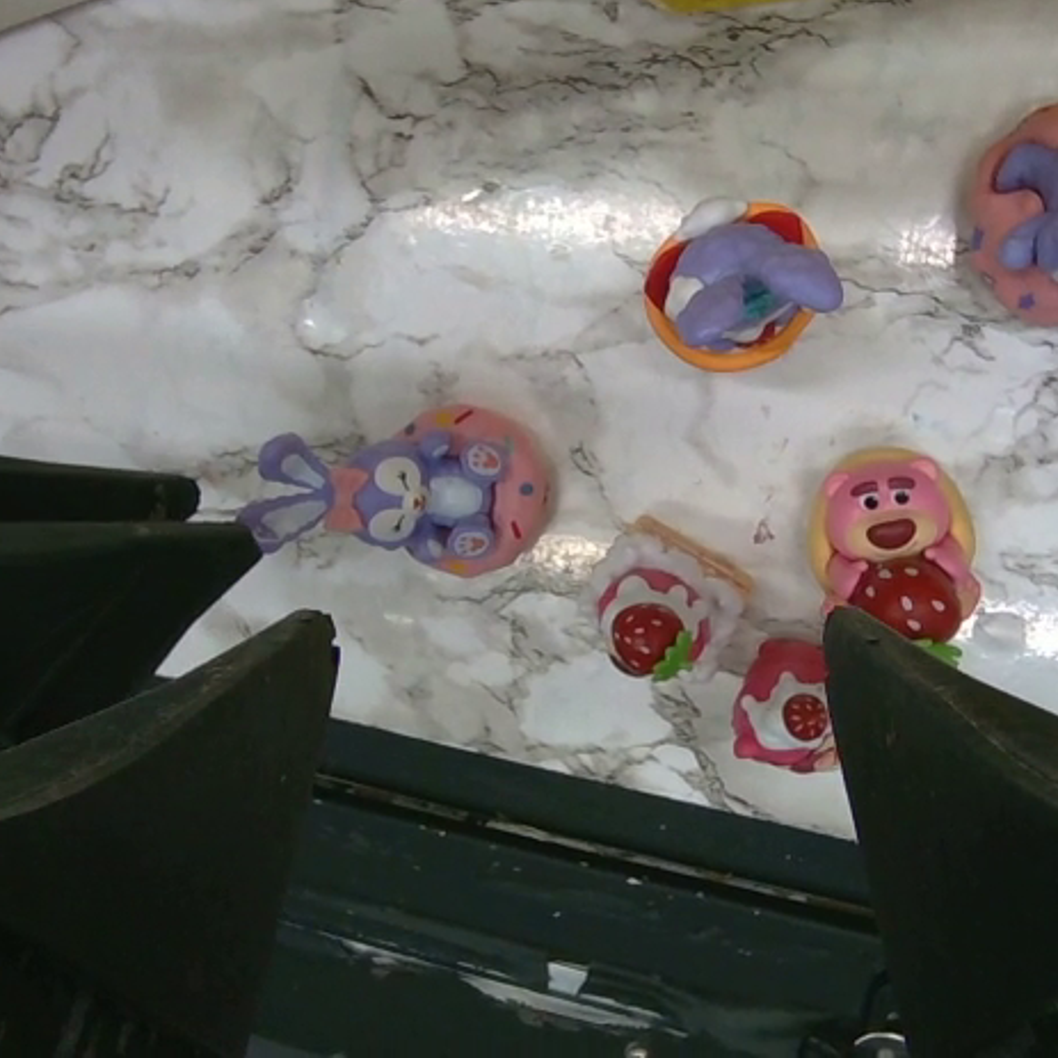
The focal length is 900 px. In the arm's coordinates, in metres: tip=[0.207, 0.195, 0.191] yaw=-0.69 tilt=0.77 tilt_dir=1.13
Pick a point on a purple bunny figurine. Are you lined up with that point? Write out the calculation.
Purple bunny figurine: pixel (739, 279)
Spot straight below the gripper: (709, 503)
Offset right in the image ≈ 0.018 m
Offset up in the image ≈ 0.067 m
Image right, in the arm's axes = (cos(yaw), sin(yaw)) = (cos(-0.69), sin(-0.69)) = (0.771, -0.637)
Image up, in the arm's axes = (-sin(yaw), cos(yaw)) = (0.637, 0.771)
Move = offset right × image right + offset up × image up = 0.018 × (0.771, -0.637) + 0.067 × (0.637, 0.771) = (0.057, 0.040) m
Goal = tip + move = (0.207, 0.195) + (0.057, 0.040) = (0.264, 0.235) m
Length of the move = √(0.057² + 0.040²) = 0.070 m
Lined up (within 0.02 m)? 0.070 ≥ 0.02, so no
